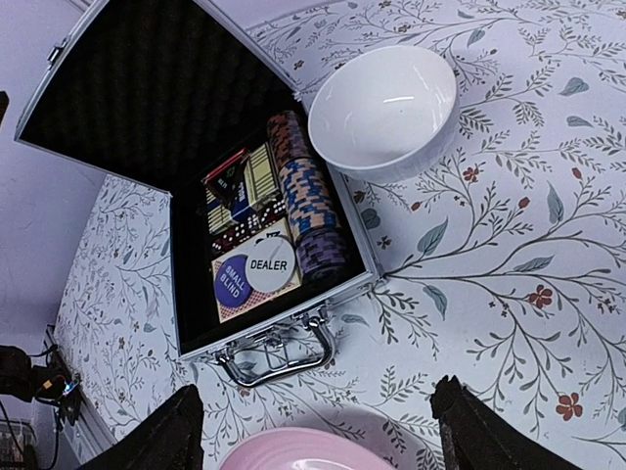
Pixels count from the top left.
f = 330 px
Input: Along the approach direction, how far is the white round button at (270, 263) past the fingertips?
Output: The white round button at (270, 263) is 6.6 inches ahead.
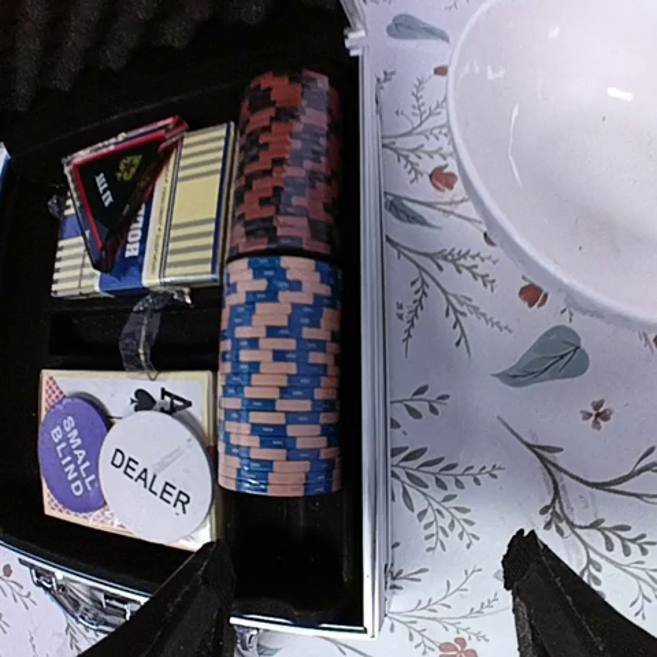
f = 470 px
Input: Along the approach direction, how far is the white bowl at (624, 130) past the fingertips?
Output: The white bowl at (624, 130) is 4.0 inches ahead.
